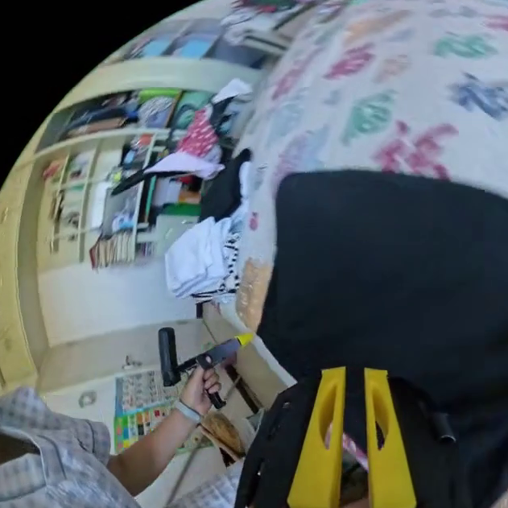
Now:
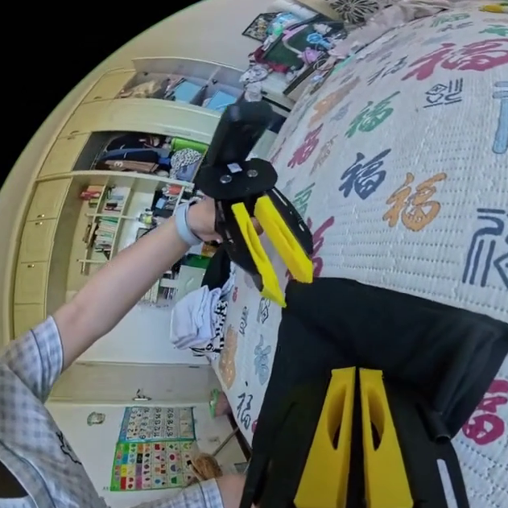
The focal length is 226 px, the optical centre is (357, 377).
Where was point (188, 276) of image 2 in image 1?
[167, 226]
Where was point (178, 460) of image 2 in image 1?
[183, 424]
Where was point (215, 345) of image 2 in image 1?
[229, 285]
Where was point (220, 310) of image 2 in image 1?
[232, 243]
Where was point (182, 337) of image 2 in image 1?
[185, 282]
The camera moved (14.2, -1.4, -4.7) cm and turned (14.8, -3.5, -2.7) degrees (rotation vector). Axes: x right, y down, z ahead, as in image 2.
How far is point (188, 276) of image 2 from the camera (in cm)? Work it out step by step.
In image 1: (167, 226)
Lens distortion: too large to triangulate
Depth by eye ≈ 163.0 cm
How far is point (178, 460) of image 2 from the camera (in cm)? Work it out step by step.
In image 1: (183, 424)
Lens distortion: too large to triangulate
Depth by eye ≈ 122.0 cm
